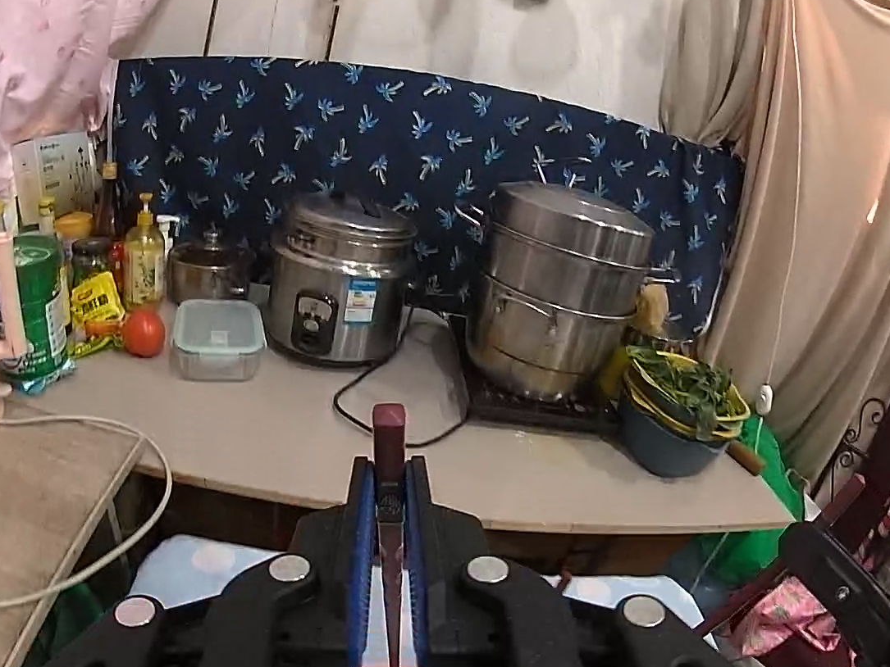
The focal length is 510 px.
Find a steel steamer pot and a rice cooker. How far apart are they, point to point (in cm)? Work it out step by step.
Steel steamer pot: at (563, 264), depth ≈ 69.7 cm
Rice cooker: at (344, 256), depth ≈ 78.9 cm
Difference in the image plane ≈ 32.3 cm
Depth difference = 78.9 − 69.7 = 9.2 cm
Distance = √(difference in the image plane² + depth difference²) = √(32.3² + 9.2²) = 33.6 cm
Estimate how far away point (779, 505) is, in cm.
68.1
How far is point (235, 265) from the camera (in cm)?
96.2
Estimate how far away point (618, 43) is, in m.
0.97
